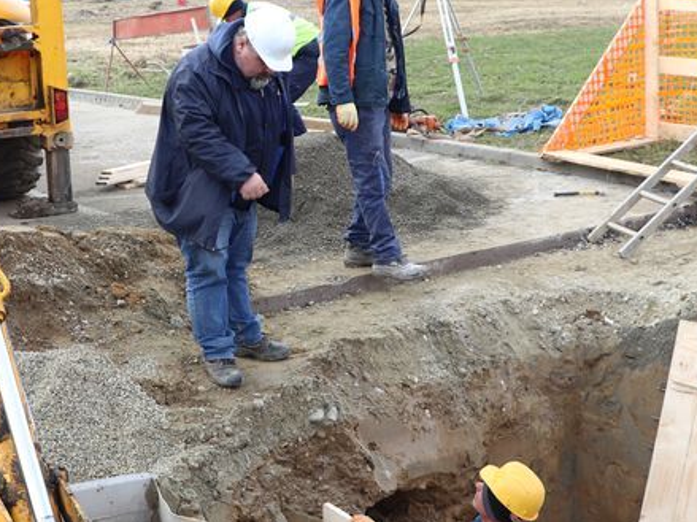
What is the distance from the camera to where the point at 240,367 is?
6.61m

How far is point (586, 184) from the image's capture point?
10340 mm

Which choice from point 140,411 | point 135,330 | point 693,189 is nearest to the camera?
point 140,411

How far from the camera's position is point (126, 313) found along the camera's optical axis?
23.7 ft

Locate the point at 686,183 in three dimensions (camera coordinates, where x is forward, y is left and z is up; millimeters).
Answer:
(9296, -2378, 550)

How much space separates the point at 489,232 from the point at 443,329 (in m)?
1.86

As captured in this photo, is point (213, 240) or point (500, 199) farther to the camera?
point (500, 199)

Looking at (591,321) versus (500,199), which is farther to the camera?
(500,199)

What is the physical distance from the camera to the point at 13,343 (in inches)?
261

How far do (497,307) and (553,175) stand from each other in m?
3.41

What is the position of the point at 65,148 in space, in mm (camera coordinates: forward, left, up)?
(9585, 2106, 840)

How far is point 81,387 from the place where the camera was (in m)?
5.97

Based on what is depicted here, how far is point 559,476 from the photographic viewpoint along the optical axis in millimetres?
7520

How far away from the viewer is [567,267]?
8310 mm

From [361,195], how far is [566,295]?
4.44ft

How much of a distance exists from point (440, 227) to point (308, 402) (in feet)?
9.78

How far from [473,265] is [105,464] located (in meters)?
3.47

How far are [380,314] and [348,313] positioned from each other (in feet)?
0.62

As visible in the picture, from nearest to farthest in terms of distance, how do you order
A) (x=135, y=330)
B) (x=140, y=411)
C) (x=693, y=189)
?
(x=140, y=411) → (x=135, y=330) → (x=693, y=189)

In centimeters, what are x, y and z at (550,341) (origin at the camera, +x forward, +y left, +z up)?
(748, -114, -46)

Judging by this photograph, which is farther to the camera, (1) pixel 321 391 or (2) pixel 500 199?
(2) pixel 500 199

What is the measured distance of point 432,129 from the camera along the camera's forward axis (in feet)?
41.4

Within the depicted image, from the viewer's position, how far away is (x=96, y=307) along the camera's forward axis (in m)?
7.19
